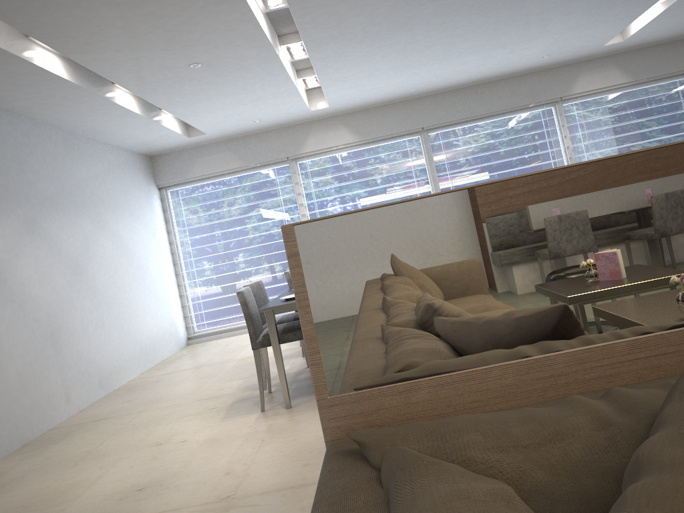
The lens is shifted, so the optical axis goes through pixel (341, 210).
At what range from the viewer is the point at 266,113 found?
670 centimetres

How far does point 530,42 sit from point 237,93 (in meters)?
3.00

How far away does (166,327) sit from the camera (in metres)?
7.07

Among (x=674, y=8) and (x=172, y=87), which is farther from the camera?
(x=674, y=8)

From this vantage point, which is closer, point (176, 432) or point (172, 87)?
point (176, 432)

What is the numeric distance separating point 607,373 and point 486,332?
0.72 feet

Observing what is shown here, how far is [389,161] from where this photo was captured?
7.61m

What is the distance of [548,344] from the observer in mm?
1050

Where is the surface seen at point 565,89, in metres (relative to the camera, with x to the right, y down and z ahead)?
(2.81, -1.51, 7.43)

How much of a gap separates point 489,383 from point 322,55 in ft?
14.1

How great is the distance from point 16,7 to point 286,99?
10.8 ft

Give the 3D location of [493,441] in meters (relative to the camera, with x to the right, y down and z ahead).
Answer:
(0.21, 0.32, 0.80)

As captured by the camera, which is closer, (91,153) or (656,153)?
(656,153)

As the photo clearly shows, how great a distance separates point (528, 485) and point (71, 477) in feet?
10.3

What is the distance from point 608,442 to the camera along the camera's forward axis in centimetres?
76

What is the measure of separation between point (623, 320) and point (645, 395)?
0.22 metres

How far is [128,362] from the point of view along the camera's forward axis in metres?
5.91

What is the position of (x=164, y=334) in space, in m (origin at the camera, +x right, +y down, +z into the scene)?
(-2.09, 1.47, 6.96)

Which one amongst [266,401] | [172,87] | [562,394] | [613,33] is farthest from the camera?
[613,33]

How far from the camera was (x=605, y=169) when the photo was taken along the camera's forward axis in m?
1.05

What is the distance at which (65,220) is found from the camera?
17.3 feet

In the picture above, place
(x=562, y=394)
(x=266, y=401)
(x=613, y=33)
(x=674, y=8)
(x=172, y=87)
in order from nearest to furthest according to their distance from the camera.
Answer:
(x=562, y=394) → (x=266, y=401) → (x=172, y=87) → (x=674, y=8) → (x=613, y=33)

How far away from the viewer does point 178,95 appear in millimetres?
5280
